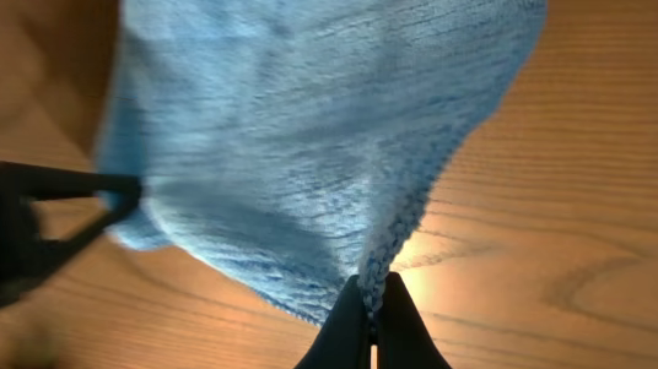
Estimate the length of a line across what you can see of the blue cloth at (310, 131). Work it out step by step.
Actual span ≈ 24.0 cm
Edge pixels: (106, 131), (470, 131)
Span in pixels = 470 - 106 = 364 px
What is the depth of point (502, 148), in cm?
23.3
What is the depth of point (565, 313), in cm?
25.7
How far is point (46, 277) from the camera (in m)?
0.21
